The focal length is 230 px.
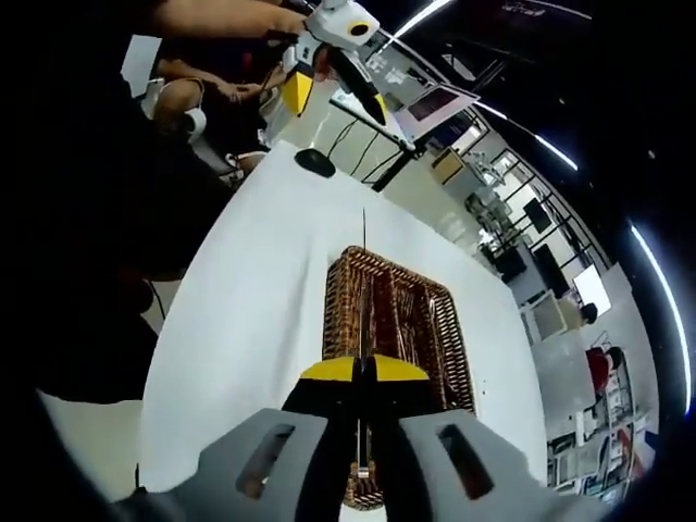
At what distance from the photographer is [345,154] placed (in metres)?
2.577

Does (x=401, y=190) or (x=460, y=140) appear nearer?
(x=401, y=190)

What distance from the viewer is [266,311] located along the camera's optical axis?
25.3 centimetres

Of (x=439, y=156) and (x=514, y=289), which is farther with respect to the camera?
(x=439, y=156)

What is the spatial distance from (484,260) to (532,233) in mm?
1595

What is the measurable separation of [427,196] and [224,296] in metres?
3.721

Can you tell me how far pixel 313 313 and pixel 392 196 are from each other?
260.8 cm

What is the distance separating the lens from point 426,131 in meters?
0.527

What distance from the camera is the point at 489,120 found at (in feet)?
15.074

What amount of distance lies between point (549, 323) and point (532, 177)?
14.490ft

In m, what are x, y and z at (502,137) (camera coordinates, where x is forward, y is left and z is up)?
(4.544, -3.691, 3.015)

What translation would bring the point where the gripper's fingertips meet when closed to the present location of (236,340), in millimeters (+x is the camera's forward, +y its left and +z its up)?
(81, 146, -39)

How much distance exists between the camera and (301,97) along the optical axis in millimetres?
173

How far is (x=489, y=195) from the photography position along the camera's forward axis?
14.670 feet

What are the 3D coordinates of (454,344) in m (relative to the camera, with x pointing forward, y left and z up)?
(0.379, -0.174, -0.169)

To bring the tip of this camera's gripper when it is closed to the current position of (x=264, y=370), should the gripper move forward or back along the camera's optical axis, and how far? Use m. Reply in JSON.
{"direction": "forward", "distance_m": 0.082}

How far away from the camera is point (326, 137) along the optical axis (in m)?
2.542

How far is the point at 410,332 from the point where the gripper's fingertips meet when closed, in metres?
0.269

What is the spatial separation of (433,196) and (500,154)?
9.518ft

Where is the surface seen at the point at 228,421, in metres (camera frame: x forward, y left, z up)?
(0.151, 0.129, -0.165)

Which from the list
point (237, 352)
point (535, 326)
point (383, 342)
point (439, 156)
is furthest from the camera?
point (439, 156)

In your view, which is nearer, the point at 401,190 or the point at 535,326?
the point at 535,326

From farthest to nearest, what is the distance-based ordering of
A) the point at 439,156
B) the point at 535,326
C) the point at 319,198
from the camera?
the point at 439,156, the point at 535,326, the point at 319,198

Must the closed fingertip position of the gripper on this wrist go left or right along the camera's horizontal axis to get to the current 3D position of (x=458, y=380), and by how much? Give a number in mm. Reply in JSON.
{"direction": "right", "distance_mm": 160}

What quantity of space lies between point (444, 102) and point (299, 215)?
553mm

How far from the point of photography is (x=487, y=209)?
453.9 cm

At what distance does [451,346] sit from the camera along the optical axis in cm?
37.9
